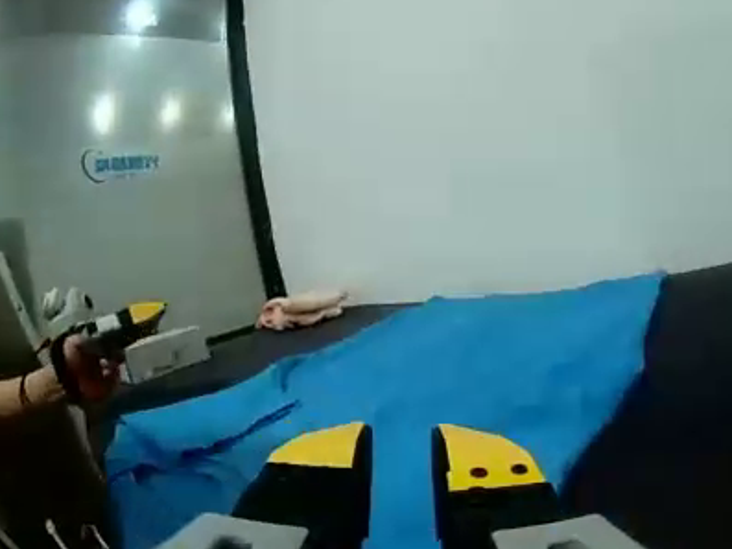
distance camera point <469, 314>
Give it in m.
The depth is 0.608 m.

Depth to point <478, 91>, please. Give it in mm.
Somewhere near 655 mm.

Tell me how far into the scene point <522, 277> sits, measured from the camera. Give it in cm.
Roughly 68.3 cm from the viewpoint.

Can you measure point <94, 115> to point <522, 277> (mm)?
Just about 1207 mm.

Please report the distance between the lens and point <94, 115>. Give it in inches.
Close to 34.4 in.

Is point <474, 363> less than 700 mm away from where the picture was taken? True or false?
true

